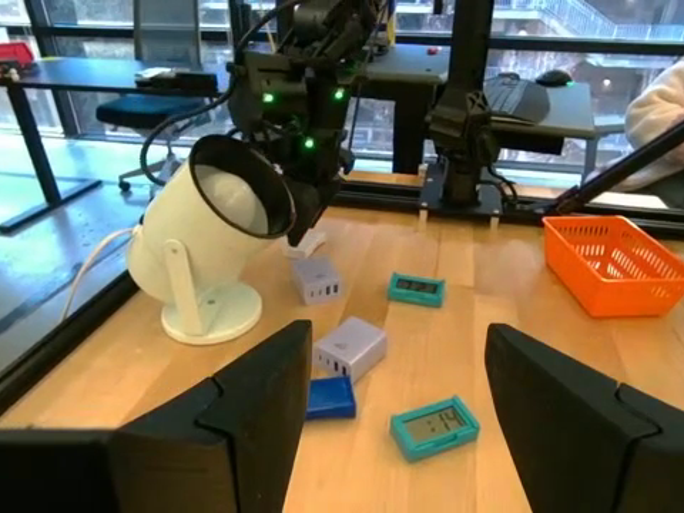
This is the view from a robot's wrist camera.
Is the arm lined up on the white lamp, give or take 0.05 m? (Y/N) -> N
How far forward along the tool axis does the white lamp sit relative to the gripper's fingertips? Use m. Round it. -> approximately 0.27 m
